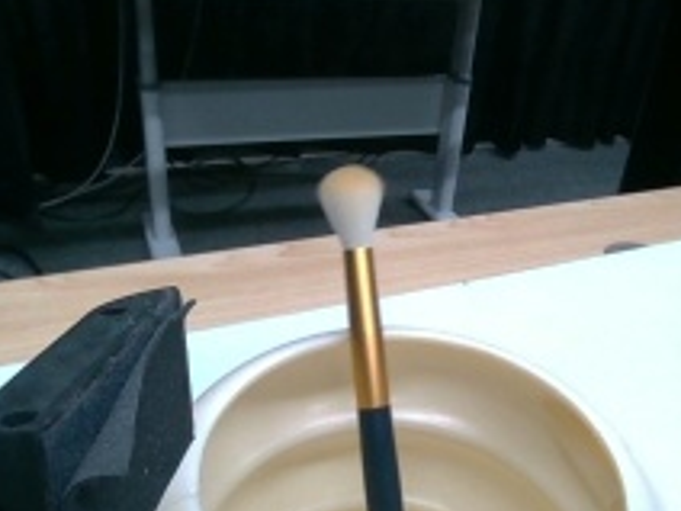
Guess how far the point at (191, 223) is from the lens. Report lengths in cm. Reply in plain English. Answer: The z-distance from the camera to the point at (191, 223) is 183.5 centimeters.
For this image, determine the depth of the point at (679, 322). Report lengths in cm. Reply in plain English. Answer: The depth of the point at (679, 322) is 34.5 centimeters.
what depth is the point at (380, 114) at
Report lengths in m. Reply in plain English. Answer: Seen from the camera, the point at (380, 114) lies at a depth of 1.754 meters.
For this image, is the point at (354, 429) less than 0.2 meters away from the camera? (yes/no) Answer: yes
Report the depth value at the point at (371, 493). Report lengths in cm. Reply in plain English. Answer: The camera sees the point at (371, 493) at a depth of 14.1 centimeters.
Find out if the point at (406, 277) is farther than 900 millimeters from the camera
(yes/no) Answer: no
